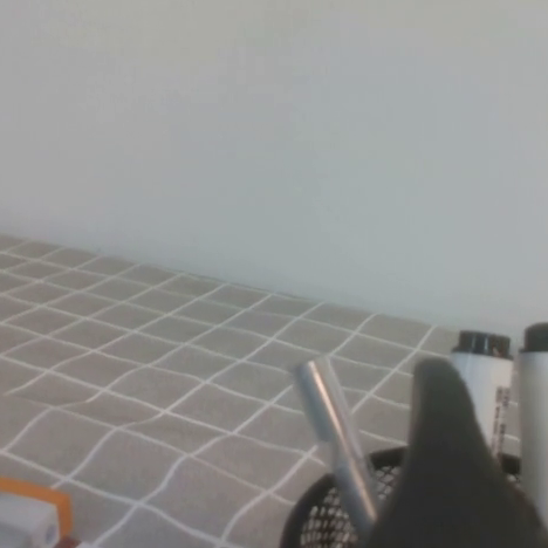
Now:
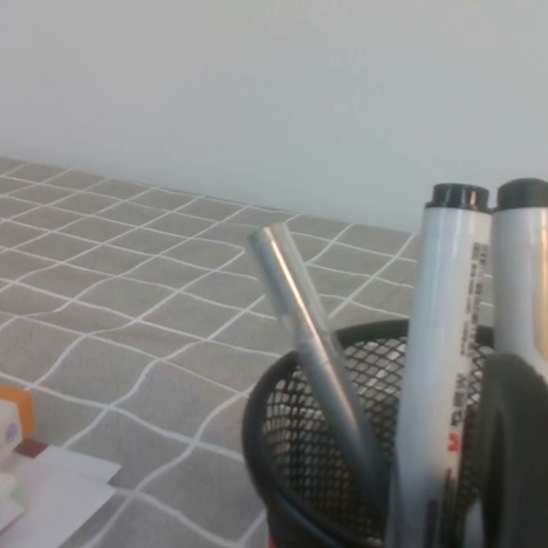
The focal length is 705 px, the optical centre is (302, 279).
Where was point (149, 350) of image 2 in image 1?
[177, 445]
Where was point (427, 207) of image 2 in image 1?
[454, 351]
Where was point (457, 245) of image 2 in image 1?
[482, 388]
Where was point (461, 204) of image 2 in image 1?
[485, 351]
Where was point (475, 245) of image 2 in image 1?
[499, 389]
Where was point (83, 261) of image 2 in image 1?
[114, 350]
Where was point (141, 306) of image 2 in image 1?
[169, 397]
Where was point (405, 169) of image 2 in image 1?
[425, 263]
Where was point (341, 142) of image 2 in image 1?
[363, 236]
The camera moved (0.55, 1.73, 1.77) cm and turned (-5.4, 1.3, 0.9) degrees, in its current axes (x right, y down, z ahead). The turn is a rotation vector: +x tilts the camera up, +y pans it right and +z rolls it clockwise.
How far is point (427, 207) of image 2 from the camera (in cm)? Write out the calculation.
Match in image 1: (454, 351)
Lens distortion: small
With the camera's turn undone = (454, 351) rotated by (5.4, -1.3, -0.9) degrees = (437, 282)
Shift in y = 282 − 207 = 75 px
Pixels from centre = 282 − 279 = 3 px
Depth = (focal length × move down − pixels from centre × move ahead) / shift = (705 × 1.73 − 3 × 1.77) / 75 = (1219.65 − 5.31) / 75 = 1214.34 / 75 = 16.2 cm
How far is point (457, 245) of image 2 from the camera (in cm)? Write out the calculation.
Match in image 1: (482, 388)
Lens distortion: small
With the camera's turn undone = (482, 388) rotated by (5.4, -1.3, -0.9) degrees = (465, 318)
Shift in y = 318 − 245 = 73 px
Pixels from centre = 318 − 279 = 39 px
Depth = (focal length × move down − pixels from centre × move ahead) / shift = (705 × 1.73 − 39 × 1.77) / 73 = (1219.65 − 69.03) / 73 = 1150.62 / 73 = 15.8 cm
